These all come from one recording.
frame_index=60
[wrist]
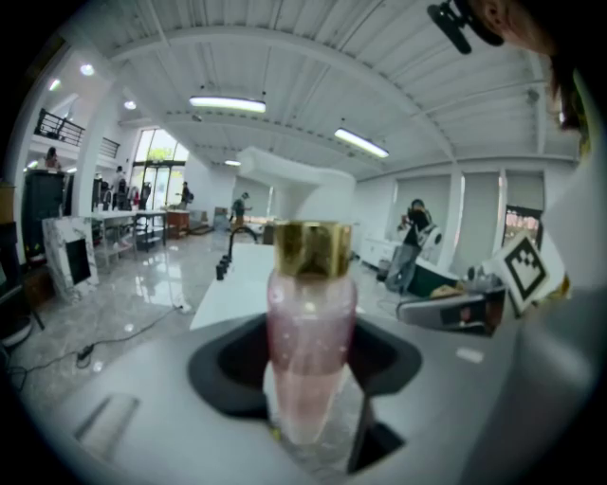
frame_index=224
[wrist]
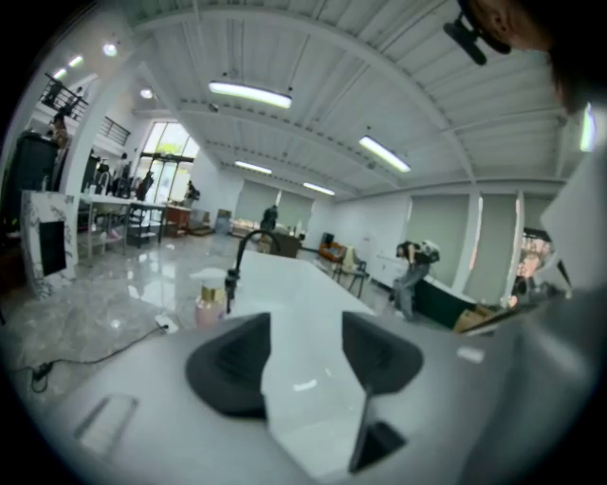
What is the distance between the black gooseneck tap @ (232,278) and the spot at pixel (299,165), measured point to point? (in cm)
around 450 centimetres
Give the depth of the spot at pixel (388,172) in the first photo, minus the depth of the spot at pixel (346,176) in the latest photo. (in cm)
-58 centimetres
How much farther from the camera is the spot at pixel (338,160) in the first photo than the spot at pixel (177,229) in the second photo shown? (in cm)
100 centimetres
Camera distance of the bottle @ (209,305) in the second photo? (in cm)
around 19 centimetres
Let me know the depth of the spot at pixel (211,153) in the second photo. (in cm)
around 379 centimetres
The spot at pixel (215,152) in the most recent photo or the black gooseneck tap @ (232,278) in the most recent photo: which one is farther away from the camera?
the spot at pixel (215,152) in the most recent photo
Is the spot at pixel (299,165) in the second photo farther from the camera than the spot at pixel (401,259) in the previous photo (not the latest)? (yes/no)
yes
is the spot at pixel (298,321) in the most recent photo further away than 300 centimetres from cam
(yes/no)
no
